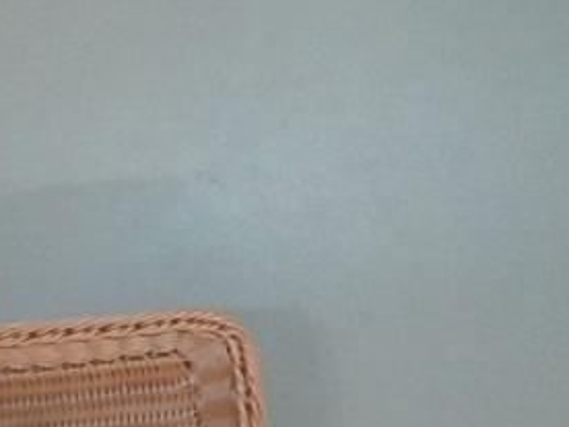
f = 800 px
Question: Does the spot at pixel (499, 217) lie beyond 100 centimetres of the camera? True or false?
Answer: false

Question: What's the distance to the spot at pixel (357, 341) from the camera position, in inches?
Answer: 22.6 inches, roughly.

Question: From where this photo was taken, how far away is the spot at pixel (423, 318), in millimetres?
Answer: Looks like 584 millimetres.

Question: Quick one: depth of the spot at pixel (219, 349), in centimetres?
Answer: That's 51.8 centimetres.

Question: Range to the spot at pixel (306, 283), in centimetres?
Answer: Around 57.2 centimetres.

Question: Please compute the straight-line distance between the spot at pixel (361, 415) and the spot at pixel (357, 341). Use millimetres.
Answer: ~53 millimetres

